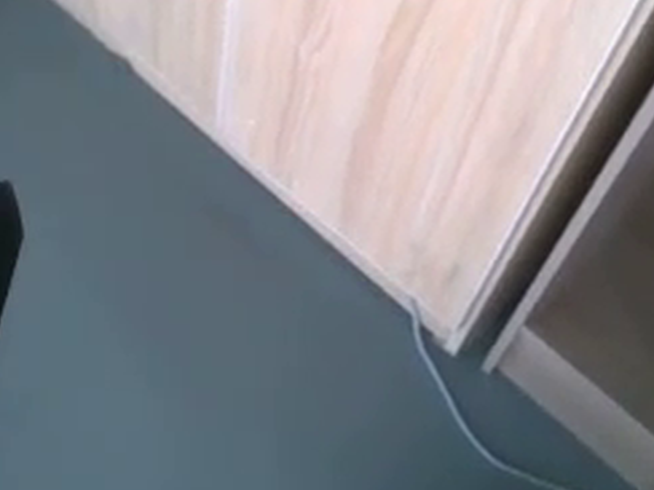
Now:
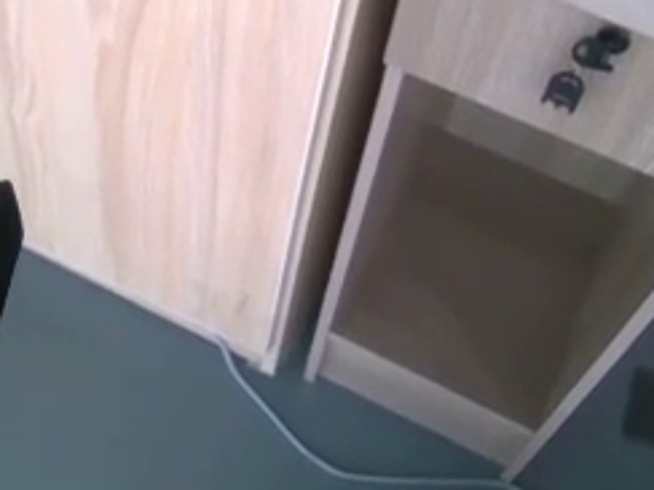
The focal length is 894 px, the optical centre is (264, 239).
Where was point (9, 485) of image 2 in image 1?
[201, 376]
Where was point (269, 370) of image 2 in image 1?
[452, 350]
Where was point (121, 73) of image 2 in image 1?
[412, 30]
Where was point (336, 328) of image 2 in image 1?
[530, 323]
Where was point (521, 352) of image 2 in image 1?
out of view
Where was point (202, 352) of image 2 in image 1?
[395, 318]
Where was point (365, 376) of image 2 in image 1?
[545, 379]
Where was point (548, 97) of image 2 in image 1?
out of view
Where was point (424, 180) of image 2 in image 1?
[646, 217]
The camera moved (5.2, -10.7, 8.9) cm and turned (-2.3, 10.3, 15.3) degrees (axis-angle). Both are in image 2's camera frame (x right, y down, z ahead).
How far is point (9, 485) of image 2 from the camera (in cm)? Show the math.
Same point in image 1: (201, 376)
Lens distortion: small
Without the rotation = (201, 376) rotated by (2.3, -10.3, -15.3) degrees = (73, 376)
Shift in y = 376 − 485 = -109 px
Pixels from centre = 376 − 239 = 137 px
Depth = (focal length × move down − pixels from centre × move ahead) ÷ shift = (894 × (-10.7) − 137 × 8.9) ÷ (-109) = (-9565.8 − 1219.3) ÷ (-109) = -10785.1 ÷ (-109) = 98.9 cm
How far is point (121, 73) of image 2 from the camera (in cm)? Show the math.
Same point in image 1: (412, 30)
Lens distortion: small
Without the rotation = (412, 30) rotated by (2.3, -10.3, -15.3) degrees = (187, -17)
Shift in y = -17 − 73 = -90 px
Pixels from centre = -17 − 239 = -256 px
Depth = (focal length × move down − pixels from centre × move ahead) ÷ shift = (894 × (-10.7) − (-256) × 8.9) ÷ (-90) = (-9565.8 − (-2278.4)) ÷ (-90) = -7287.4 ÷ (-90) = 81.0 cm
